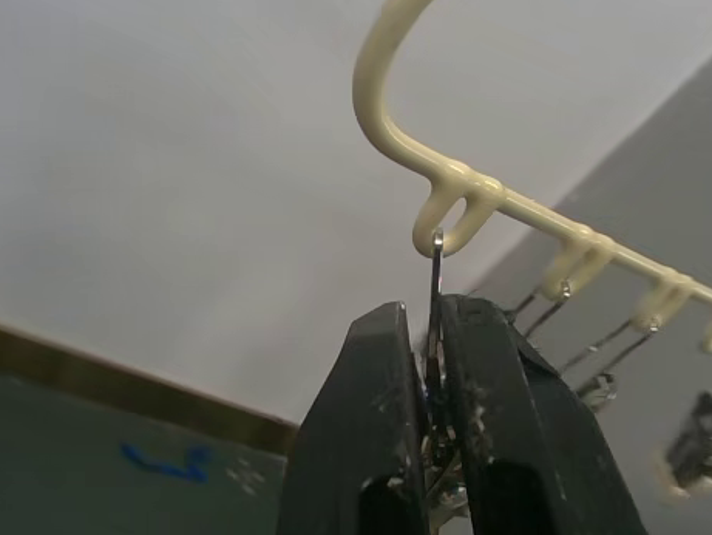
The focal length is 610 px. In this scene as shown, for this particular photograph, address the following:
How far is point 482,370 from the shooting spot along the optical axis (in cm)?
7.6

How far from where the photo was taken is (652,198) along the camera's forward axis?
2.744ft

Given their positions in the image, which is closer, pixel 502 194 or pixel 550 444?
pixel 550 444

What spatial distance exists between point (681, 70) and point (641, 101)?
0.212ft

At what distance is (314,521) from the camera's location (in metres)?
0.065

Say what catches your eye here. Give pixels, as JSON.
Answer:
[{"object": "end clip", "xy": [434, 280]}]

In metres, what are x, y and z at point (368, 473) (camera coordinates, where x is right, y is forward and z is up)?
(0.001, 0.066, -0.022)

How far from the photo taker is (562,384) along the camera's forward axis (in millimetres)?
78

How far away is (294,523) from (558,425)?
3.2cm

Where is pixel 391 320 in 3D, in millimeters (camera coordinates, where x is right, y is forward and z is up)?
(6, 94, -8)

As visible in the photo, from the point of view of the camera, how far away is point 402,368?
8.0 centimetres

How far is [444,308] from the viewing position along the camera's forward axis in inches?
3.79

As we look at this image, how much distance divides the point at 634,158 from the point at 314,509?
91.1 cm

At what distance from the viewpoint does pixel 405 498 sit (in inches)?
2.55

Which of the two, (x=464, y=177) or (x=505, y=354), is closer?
(x=505, y=354)

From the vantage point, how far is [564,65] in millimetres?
803
